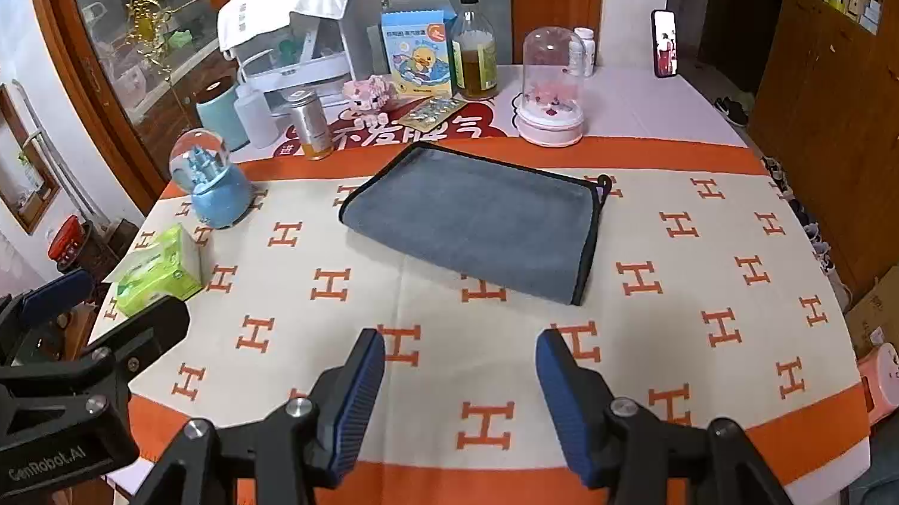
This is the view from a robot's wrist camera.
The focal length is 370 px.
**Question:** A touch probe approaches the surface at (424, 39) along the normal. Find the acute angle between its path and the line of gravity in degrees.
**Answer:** about 89 degrees

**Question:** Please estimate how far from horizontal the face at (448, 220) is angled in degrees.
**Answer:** about 10 degrees

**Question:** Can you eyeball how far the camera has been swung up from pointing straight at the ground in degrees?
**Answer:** about 38 degrees

